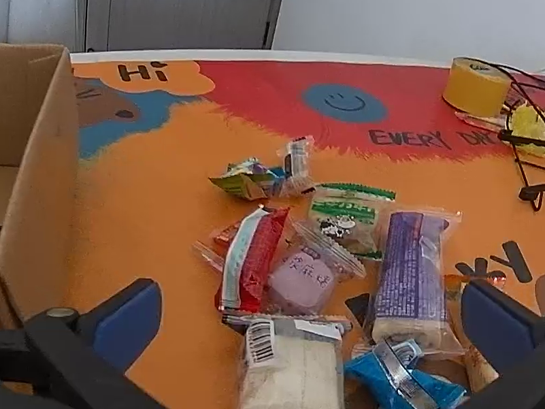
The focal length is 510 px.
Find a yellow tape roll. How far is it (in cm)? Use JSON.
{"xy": [478, 88], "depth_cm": 57.9}
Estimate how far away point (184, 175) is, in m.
0.378
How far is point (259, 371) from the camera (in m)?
0.222
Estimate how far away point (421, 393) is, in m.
0.227
